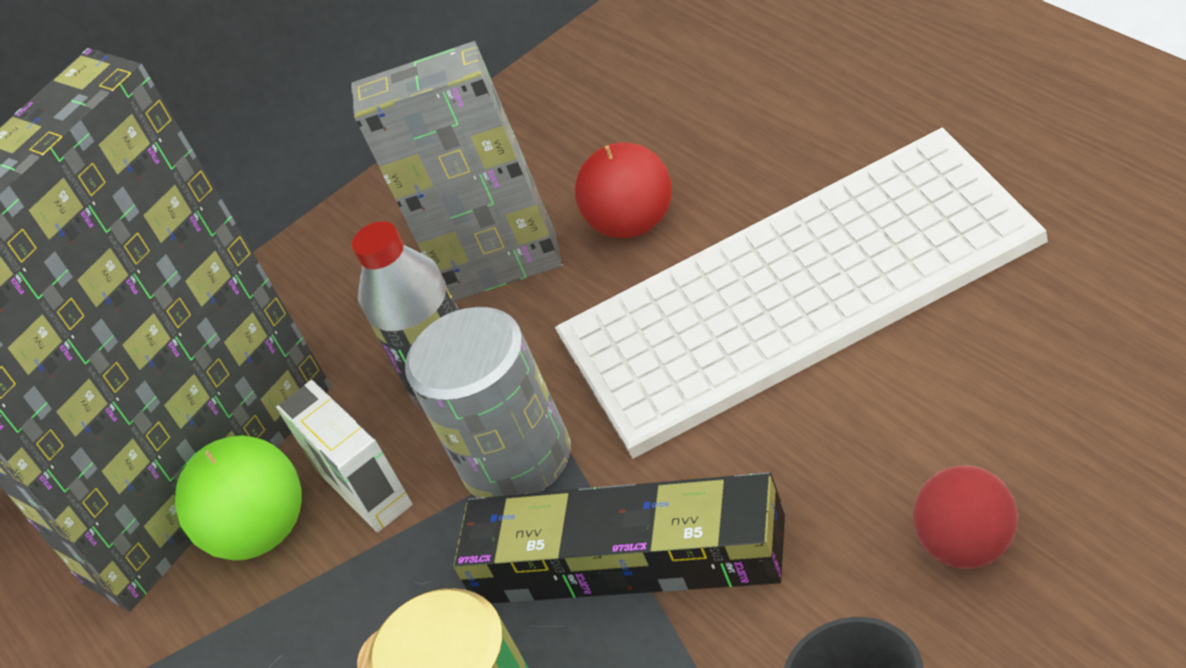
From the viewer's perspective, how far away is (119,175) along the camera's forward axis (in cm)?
106.6

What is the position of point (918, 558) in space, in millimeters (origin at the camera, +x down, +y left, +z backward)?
(127, -185, -1020)

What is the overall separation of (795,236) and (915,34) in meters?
0.233

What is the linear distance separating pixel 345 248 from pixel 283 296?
5.9cm

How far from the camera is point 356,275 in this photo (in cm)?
133.3

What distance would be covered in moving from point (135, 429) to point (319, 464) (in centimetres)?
11.8

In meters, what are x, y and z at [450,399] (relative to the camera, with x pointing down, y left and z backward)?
(0.039, 0.084, -1.060)

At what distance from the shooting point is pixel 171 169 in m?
1.095

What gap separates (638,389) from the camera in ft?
3.767

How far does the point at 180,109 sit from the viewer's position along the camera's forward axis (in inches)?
55.95

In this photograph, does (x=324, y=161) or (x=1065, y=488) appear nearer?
(x=1065, y=488)

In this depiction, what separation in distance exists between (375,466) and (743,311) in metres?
0.257

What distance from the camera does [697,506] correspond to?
1.036 meters

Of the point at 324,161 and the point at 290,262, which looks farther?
the point at 324,161

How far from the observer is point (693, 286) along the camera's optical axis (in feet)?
3.930

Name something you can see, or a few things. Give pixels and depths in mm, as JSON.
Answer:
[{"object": "box", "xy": [345, 455], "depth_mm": 1110}]

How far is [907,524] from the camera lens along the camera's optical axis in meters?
1.038

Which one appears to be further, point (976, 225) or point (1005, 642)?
point (976, 225)
